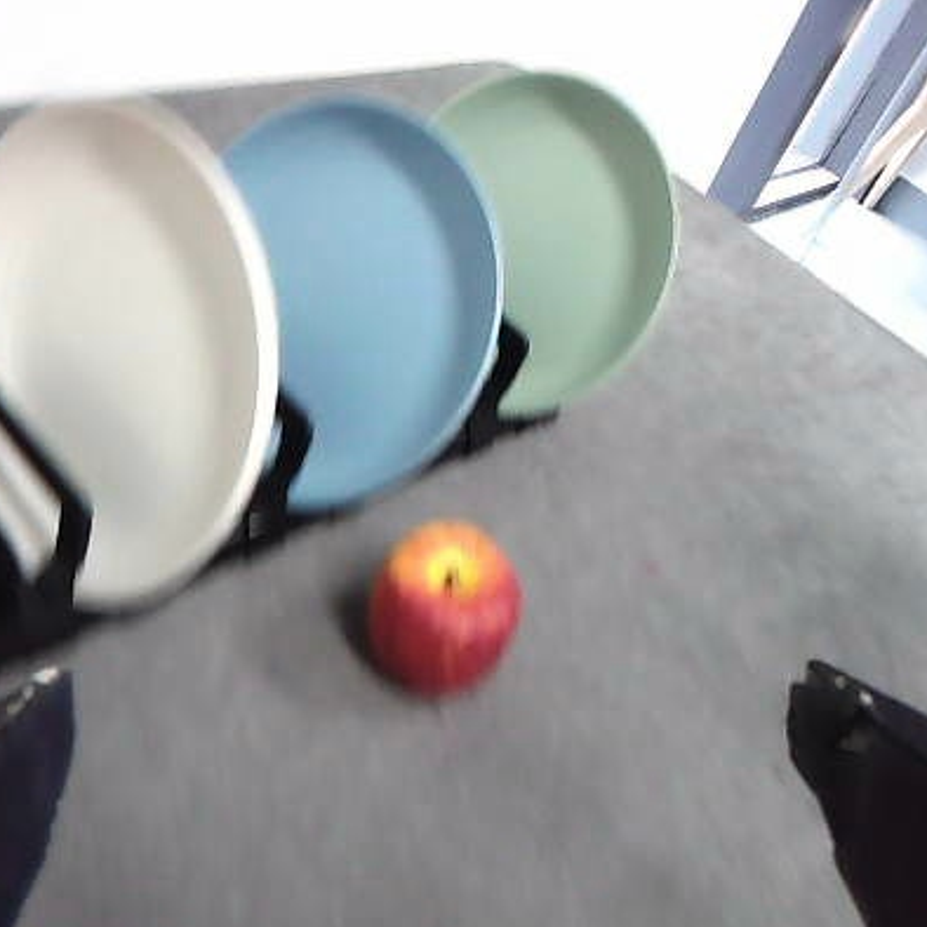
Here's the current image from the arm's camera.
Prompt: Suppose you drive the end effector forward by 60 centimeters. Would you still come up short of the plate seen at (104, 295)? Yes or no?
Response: no

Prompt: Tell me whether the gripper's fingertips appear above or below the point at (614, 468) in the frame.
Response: below

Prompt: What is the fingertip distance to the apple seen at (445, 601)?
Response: 33.6 centimeters

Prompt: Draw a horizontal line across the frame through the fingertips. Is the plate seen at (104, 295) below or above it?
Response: above

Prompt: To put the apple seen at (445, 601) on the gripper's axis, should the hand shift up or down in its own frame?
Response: down

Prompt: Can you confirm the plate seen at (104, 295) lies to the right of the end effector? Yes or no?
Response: no

